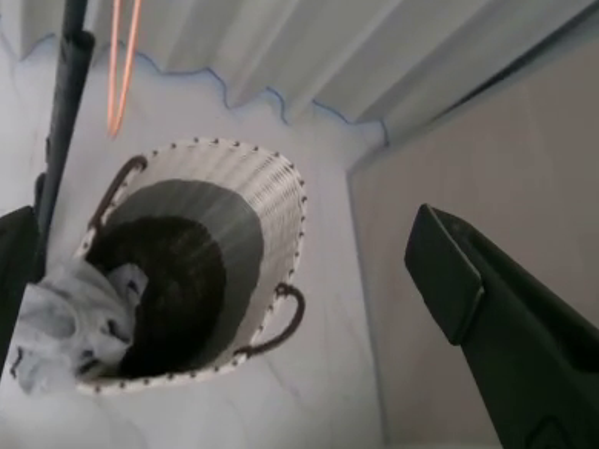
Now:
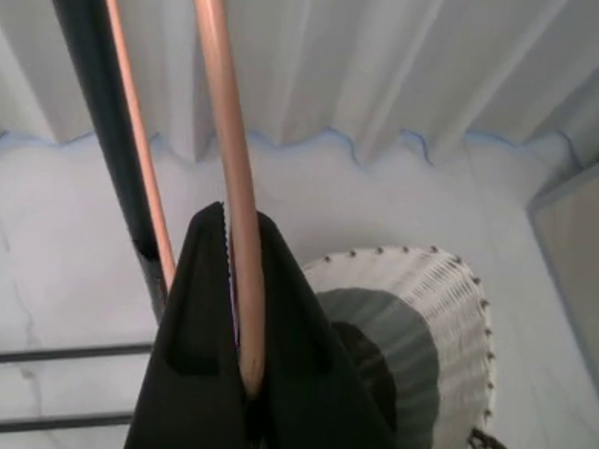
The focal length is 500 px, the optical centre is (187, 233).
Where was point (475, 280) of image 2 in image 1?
[301, 182]
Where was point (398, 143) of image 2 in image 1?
[261, 98]
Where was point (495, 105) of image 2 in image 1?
[339, 78]
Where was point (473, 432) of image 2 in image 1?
[279, 284]
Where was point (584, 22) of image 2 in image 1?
[409, 23]
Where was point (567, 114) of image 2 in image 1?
[387, 103]
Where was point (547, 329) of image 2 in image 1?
[342, 264]
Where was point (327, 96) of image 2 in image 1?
[214, 35]
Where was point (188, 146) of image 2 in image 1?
hidden
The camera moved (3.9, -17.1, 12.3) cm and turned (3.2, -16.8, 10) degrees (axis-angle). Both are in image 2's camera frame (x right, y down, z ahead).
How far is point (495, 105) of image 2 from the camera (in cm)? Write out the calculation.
In image 1: (339, 78)
Lens distortion: small
With the camera's turn undone = (339, 78) rotated by (-3.2, 16.8, -10) degrees = (482, 49)
Disparity in y = 49 - 105 = -56 px
Pixels from centre = 49 - 233 = -184 px
Depth = (focal length * move down - pixels from centre * move ahead) / disparity = (500 * (-17.1) - (-184) * 12.3) / (-56) = (-8550 - (-2263.2)) / (-56) = -6286.8 / (-56) = 112.3 cm
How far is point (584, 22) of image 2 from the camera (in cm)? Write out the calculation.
In image 1: (409, 23)
Lens distortion: too large to triangulate
Depth by eye ~ 91.7 cm
